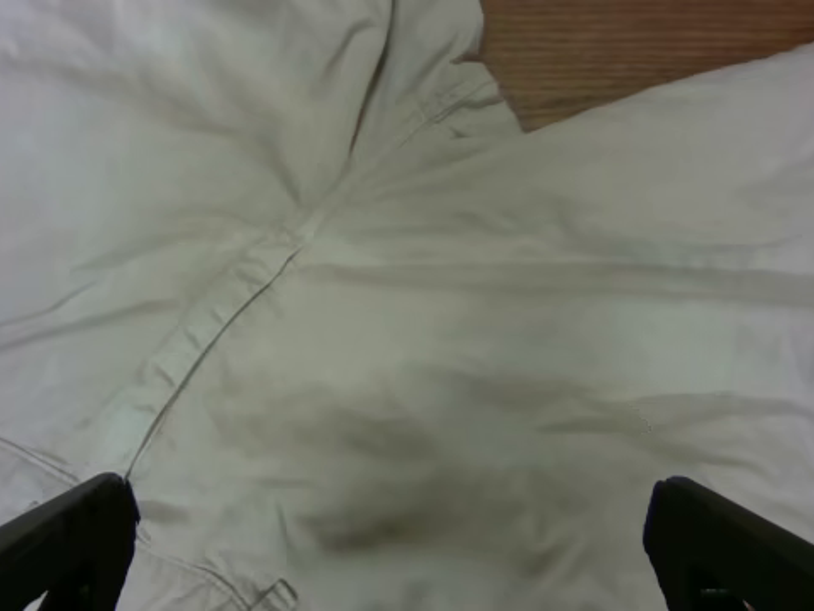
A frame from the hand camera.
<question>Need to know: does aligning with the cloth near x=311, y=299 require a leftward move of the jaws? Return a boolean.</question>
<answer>True</answer>
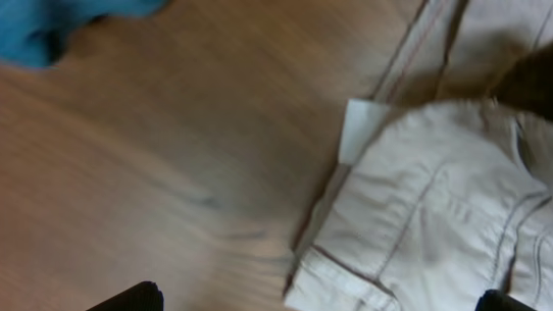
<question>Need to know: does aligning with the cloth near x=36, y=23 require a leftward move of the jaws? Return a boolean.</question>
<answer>True</answer>
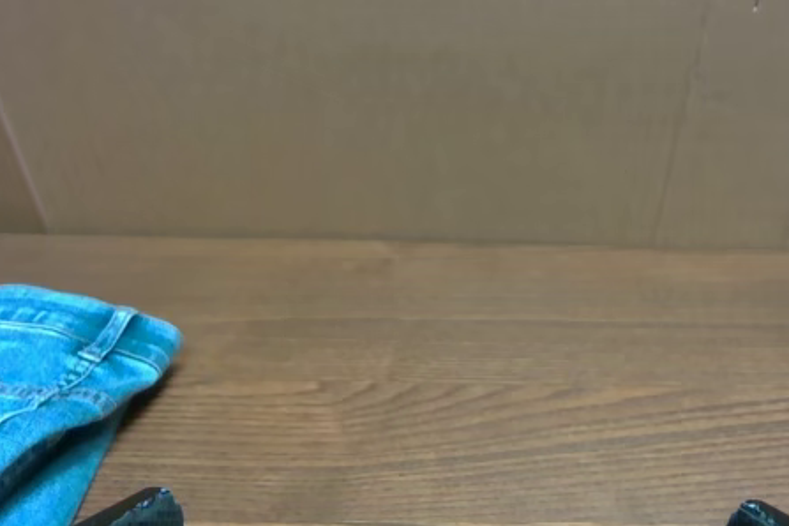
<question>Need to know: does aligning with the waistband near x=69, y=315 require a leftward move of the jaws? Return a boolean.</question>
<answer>True</answer>
